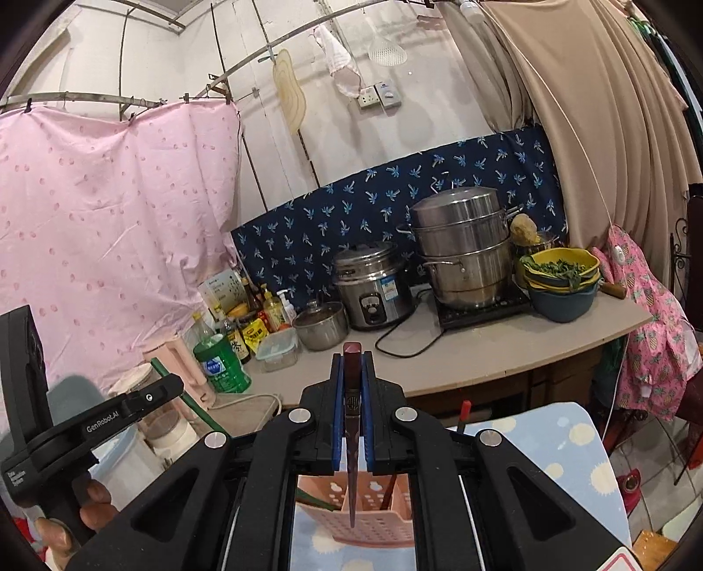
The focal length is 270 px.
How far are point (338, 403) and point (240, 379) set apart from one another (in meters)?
0.81

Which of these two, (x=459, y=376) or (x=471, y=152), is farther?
(x=471, y=152)

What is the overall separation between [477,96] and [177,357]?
1449 mm

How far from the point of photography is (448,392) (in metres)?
0.61

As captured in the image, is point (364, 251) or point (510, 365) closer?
point (510, 365)

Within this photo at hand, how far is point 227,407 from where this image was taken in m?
0.67

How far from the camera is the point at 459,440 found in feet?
0.22

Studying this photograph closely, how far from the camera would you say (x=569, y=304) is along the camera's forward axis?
525 millimetres

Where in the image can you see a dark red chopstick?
[352,422]

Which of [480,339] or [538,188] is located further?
[538,188]

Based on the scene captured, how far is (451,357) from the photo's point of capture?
2.088ft

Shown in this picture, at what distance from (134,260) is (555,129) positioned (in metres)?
1.51

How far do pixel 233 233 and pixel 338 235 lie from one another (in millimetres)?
527

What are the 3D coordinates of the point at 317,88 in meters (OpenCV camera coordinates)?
(-0.160, -0.934, 0.967)

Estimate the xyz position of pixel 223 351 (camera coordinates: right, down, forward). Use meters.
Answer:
(-0.390, 0.168, 0.742)

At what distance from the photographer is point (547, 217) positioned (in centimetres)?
78.5

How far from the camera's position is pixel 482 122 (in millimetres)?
897

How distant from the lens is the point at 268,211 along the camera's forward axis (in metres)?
1.11

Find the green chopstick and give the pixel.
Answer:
[199,411]
